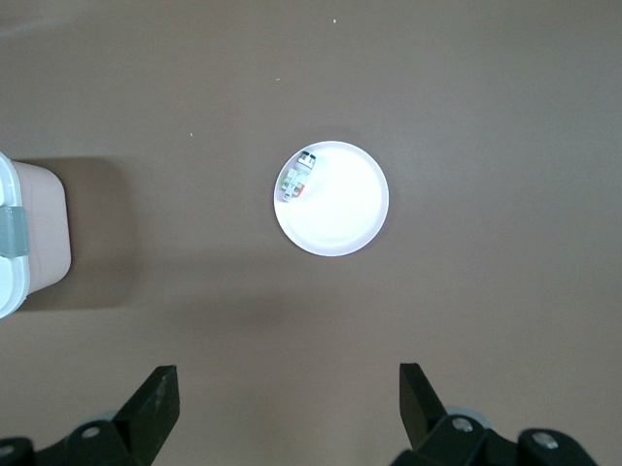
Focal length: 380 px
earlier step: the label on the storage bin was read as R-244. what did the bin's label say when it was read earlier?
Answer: the bin's label said R-244.
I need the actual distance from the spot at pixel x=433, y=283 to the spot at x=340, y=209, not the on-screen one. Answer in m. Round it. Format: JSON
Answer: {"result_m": 0.20}
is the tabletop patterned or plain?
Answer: it's a plain greyish-brown surface with a few tiny pale specks.
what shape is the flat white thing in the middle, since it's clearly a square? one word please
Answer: round
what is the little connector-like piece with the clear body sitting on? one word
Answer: plate
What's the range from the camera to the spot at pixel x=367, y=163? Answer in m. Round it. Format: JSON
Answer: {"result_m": 0.61}
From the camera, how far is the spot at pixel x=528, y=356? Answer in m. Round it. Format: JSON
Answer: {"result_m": 0.64}
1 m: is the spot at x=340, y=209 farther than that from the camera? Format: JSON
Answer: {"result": false}
